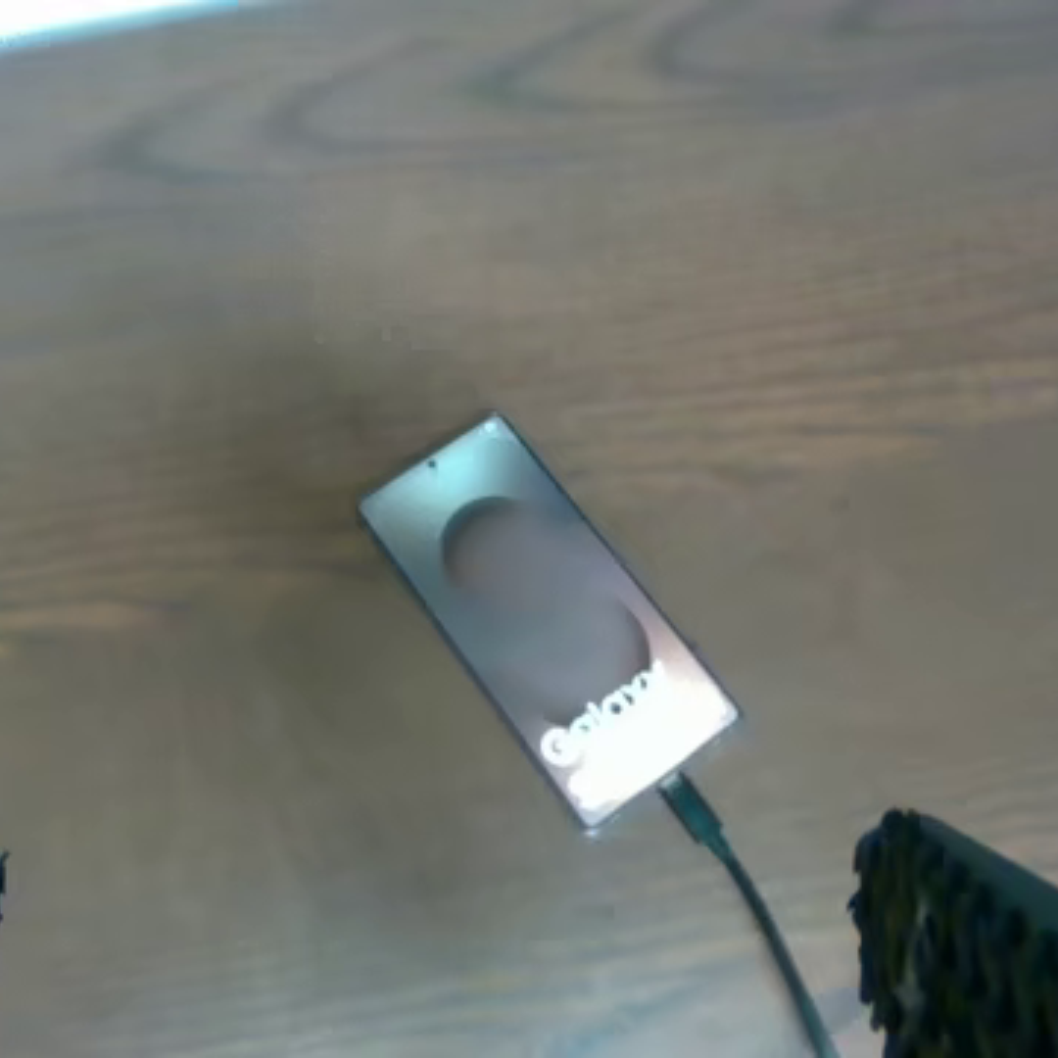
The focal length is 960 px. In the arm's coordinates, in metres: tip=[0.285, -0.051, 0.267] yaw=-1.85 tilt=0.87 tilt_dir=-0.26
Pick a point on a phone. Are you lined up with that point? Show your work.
Phone: at (606, 692)
Going straight down, the gripper lands at: (437, 925)
Error right in the picture ≈ 0.064 m
Error up in the picture ≈ 0.084 m
Picture right, in the arm's axes = (cos(yaw), sin(yaw)) = (cos(-1.85), sin(-1.85)) = (-0.276, -0.961)
Picture up, in the arm's axes = (-sin(yaw), cos(yaw)) = (0.961, -0.276)
Move = error right × picture right + error up × picture up = 0.064 × (-0.276, -0.961) + 0.084 × (0.961, -0.276) = (0.063, -0.085) m
Goal = tip + move = (0.285, -0.051) + (0.063, -0.085) = (0.348, -0.136) m
Distance to move = √(0.063² + (-0.085)²) = 0.106 m
Lined up (within 0.02 m)? 0.106 ≥ 0.02, so no
